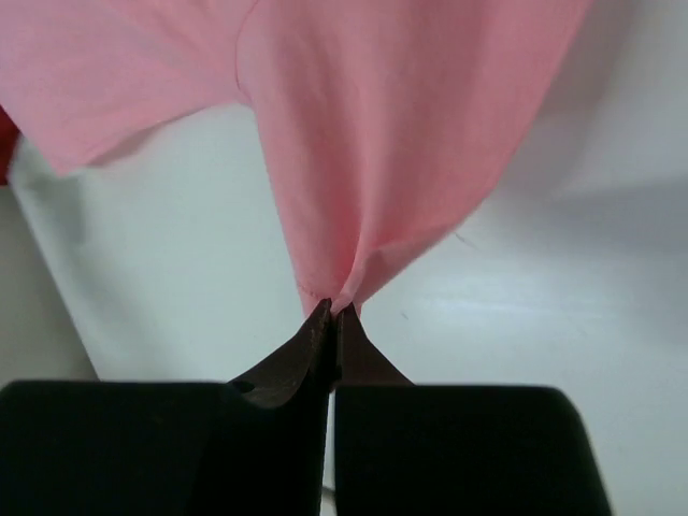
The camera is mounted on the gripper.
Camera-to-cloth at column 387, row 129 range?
Roughly 22.1 cm
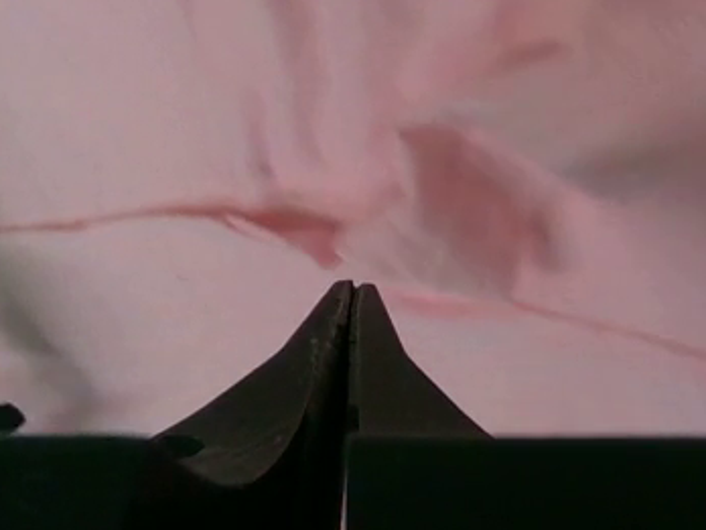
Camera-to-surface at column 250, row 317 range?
Roughly 29.8 cm
